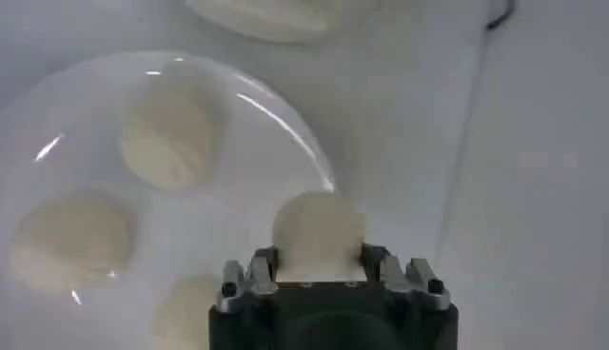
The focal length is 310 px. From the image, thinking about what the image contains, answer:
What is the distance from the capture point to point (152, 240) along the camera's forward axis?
26.7 cm

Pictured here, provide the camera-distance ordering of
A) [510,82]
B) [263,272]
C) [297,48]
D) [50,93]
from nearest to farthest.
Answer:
[263,272] < [50,93] < [297,48] < [510,82]

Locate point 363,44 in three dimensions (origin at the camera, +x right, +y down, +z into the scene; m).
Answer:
(0.059, -0.141, 0.323)

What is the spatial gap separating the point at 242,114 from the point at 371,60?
15.2 cm

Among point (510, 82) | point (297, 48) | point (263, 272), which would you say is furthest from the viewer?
point (510, 82)

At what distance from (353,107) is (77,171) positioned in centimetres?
25.5

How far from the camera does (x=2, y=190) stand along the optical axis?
23.4cm

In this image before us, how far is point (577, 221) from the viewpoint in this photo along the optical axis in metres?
0.386

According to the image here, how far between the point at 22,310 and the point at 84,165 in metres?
0.122

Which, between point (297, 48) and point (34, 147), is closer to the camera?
point (34, 147)

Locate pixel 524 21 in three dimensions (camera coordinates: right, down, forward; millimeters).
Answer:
(260, -189, 366)

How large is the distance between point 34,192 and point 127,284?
10.3 cm

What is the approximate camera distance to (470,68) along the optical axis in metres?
0.358

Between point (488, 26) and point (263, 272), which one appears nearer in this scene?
point (263, 272)

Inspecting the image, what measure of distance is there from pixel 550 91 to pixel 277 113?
0.340 metres

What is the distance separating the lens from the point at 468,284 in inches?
13.60

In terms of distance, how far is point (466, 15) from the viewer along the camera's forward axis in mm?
356

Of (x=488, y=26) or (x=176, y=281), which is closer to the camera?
(x=176, y=281)

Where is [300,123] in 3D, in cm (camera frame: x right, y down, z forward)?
(-0.6, -5.0, 27.4)

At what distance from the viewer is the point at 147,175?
0.265 m

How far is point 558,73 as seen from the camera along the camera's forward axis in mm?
373

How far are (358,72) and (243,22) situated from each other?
12.4 centimetres

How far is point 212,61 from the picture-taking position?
257 mm
